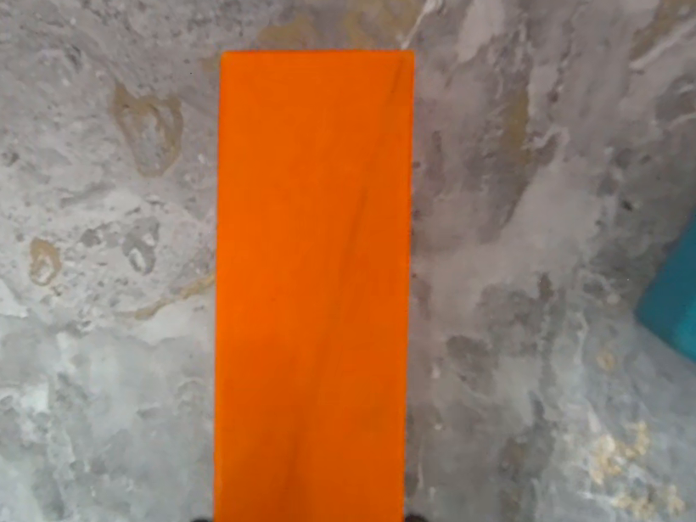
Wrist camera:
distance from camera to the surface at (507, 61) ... 94 mm
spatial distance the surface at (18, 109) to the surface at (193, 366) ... 57 mm
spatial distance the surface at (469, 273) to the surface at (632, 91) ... 37 mm
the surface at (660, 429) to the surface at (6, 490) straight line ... 129 mm
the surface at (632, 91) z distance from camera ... 93 mm
